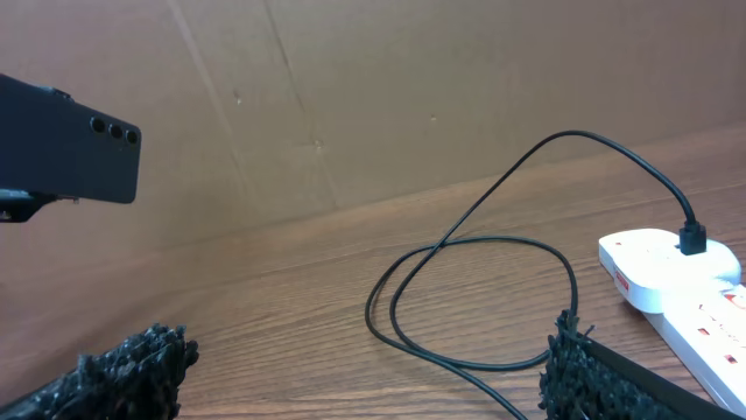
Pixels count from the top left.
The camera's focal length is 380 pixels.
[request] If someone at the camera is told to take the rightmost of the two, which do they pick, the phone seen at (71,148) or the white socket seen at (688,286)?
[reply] the white socket
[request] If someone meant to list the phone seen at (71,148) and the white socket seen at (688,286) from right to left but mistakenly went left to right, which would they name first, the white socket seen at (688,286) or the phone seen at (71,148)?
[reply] the phone
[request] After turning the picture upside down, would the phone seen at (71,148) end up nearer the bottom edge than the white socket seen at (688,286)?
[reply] yes
